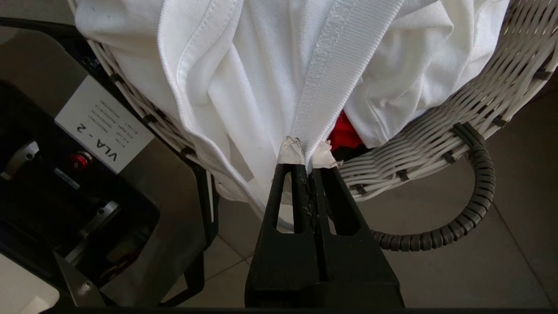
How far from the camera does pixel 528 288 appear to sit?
761mm

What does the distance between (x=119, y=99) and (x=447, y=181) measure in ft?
2.107

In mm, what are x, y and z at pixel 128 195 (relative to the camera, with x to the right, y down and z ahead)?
(-217, 62, 407)

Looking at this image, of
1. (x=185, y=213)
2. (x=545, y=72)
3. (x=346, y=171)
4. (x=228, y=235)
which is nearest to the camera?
(x=545, y=72)

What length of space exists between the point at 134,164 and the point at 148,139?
1.86 inches

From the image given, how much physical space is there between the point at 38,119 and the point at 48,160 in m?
0.063

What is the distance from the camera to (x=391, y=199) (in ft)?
2.190

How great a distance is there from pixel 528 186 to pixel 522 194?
2.4cm

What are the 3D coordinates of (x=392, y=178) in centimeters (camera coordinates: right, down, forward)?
(9.7, 2.3, 24.5)

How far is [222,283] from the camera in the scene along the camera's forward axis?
0.828 meters

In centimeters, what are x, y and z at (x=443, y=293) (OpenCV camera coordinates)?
(46.2, 40.1, 79.4)

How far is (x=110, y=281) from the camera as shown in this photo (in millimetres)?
481

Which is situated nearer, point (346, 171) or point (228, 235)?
point (346, 171)

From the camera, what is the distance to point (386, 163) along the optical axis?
0.828 feet

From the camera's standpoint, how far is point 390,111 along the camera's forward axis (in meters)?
0.194

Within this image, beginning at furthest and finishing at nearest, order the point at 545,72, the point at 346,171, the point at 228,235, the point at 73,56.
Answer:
the point at 228,235 > the point at 73,56 > the point at 346,171 > the point at 545,72

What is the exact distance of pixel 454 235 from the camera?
176 mm

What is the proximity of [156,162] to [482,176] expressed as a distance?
347 millimetres

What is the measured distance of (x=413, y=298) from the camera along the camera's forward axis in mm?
824

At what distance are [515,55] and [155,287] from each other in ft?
1.884

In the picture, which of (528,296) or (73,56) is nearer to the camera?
(73,56)

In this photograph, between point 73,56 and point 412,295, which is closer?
point 73,56

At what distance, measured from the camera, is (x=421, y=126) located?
0.253 metres
